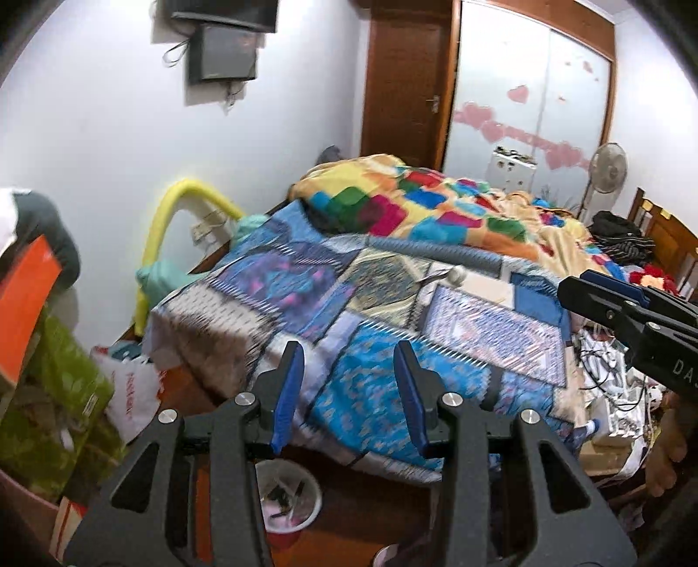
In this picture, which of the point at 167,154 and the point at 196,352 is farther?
the point at 167,154

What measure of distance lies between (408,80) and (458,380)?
2875 mm

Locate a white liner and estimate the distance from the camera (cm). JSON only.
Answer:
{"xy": [289, 502], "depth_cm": 50.5}

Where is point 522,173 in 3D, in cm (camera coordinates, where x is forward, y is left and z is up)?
(151.1, -123.1, 76.6)

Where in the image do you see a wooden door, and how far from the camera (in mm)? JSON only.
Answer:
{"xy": [405, 82], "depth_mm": 2172}

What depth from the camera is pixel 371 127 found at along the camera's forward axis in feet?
8.538

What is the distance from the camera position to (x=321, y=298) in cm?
51.4

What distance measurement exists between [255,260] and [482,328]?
48.2 cm

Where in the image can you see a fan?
(606, 170)

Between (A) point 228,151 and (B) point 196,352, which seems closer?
(B) point 196,352

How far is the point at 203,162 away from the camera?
1018mm

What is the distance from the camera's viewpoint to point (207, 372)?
1.450ft

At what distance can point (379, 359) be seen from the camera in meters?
0.410

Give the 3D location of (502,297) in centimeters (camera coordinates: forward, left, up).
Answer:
(53.7, -34.5, -3.8)

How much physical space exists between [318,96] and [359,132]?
1.010 m

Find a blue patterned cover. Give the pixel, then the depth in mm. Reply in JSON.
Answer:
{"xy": [374, 392], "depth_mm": 385}

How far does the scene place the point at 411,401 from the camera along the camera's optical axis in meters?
0.089

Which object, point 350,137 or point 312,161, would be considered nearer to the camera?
point 312,161

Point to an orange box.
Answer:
(31,305)

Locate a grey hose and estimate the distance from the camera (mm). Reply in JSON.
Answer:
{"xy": [437, 252], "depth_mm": 707}

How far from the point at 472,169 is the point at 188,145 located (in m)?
2.059

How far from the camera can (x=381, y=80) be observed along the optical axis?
2233 mm

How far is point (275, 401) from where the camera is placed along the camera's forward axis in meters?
0.082
